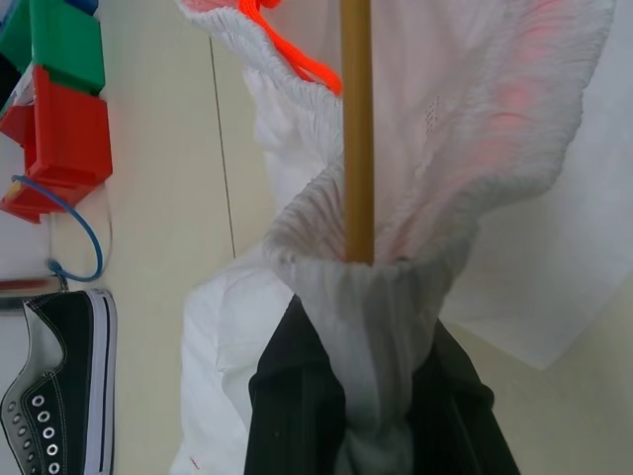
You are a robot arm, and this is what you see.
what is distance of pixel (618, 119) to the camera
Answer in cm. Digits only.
15.2
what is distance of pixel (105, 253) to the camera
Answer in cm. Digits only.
43.7
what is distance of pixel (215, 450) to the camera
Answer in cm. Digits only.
24.7
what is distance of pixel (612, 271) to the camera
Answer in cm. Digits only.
15.5
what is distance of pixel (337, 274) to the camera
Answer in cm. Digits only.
6.3
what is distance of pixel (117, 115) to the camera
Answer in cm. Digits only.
44.4
